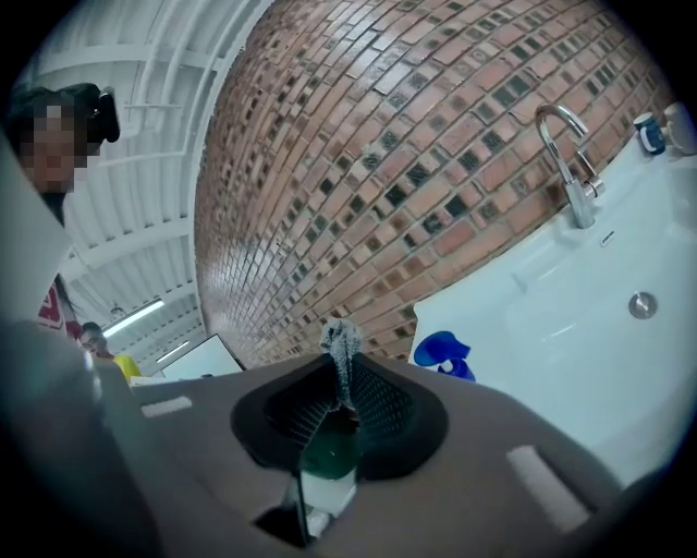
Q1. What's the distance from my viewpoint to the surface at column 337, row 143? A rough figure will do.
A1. approximately 41 cm

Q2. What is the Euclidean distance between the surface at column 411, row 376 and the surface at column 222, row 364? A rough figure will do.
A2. approximately 332 cm

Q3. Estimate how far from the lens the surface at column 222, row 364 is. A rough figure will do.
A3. approximately 219 cm

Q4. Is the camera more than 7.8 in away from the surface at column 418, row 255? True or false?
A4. true

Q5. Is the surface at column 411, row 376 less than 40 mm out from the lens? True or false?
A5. false

